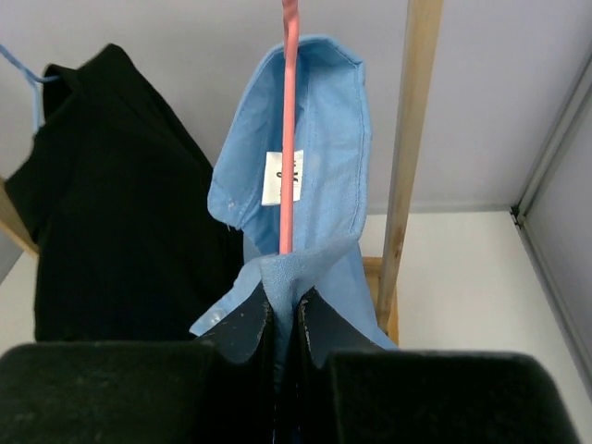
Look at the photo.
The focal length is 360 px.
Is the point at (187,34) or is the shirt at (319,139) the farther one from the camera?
The point at (187,34).

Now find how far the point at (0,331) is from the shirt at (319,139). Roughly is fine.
84 centimeters.

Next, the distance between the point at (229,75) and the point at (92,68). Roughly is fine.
25 centimeters.

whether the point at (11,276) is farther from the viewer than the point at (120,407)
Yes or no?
Yes.

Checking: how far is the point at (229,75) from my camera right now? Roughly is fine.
61 centimeters.

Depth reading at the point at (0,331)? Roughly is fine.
70 centimeters.

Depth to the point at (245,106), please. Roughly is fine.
18 centimeters.

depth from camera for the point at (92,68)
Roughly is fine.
41 centimeters.

